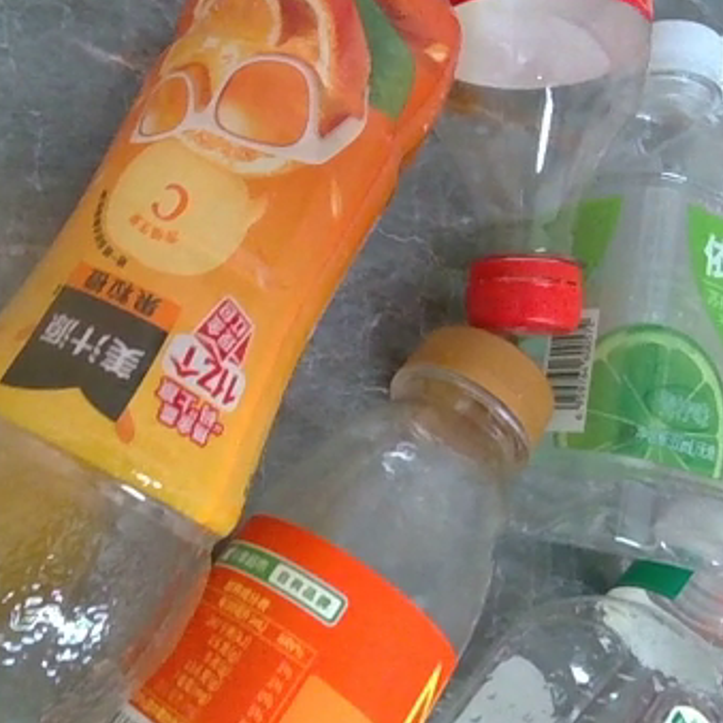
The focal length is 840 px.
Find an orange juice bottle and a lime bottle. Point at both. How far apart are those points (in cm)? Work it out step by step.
Orange juice bottle: pixel (45, 521), depth ≈ 13.6 cm
Lime bottle: pixel (670, 222), depth ≈ 22.4 cm
Difference in the image plane ≈ 15.3 cm
Depth difference = 22.4 − 13.6 = 8.8 cm
Total distance = √(difference in the image plane² + depth difference²) = √(15.3² + 8.8²) = 17.7 cm
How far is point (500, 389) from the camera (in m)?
0.206
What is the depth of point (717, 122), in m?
0.252
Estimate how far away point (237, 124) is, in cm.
15.8
